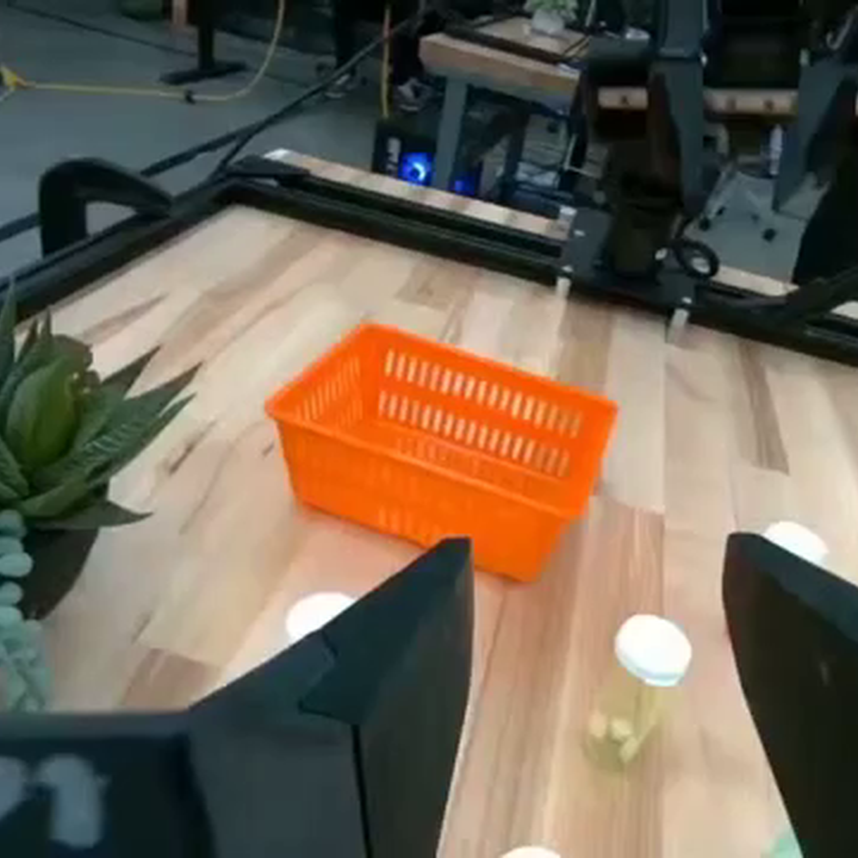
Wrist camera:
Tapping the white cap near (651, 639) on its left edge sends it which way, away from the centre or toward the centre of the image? away from the centre
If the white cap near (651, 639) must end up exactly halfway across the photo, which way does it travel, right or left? left
